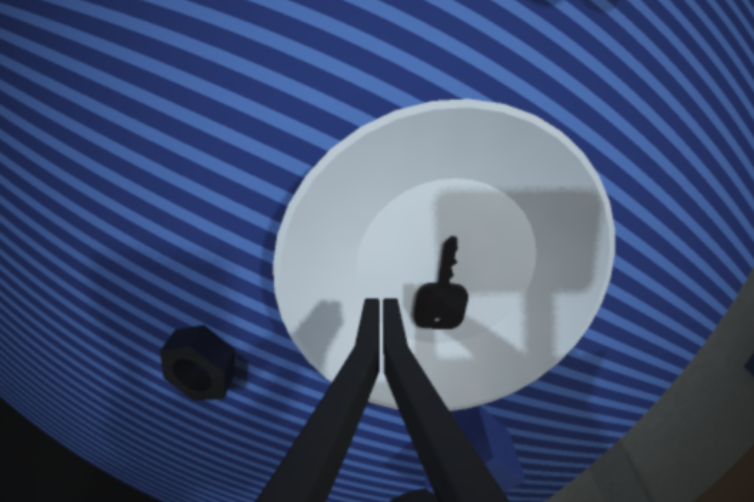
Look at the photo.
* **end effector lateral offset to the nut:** 92mm to the left
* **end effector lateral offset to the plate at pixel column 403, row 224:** 10mm to the right
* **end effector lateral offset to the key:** 29mm to the right
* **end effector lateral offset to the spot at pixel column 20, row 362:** 333mm to the left
